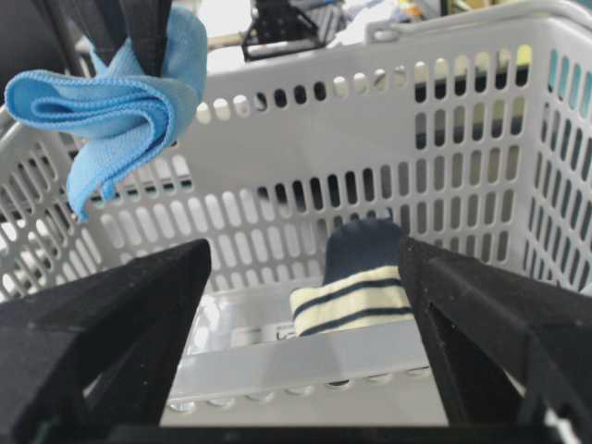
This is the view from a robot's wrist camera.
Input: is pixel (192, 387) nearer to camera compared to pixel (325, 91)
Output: Yep
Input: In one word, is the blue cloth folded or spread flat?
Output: Folded
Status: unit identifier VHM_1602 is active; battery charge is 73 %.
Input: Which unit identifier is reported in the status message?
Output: VHM_1602
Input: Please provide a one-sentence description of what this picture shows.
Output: A robot's gripper faces a grey slotted plastic basket containing a dark and striped fabric item, while another dark gripper holds a blue cloth at the upper left.
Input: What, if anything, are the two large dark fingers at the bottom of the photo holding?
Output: The two large dark fingers are not gripping anything.
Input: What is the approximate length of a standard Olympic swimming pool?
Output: A standard Olympic swimming pool is 50 metres long.
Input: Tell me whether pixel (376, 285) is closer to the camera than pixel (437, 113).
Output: Yep
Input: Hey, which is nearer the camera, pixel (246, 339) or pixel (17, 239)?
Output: Pixel (17, 239)
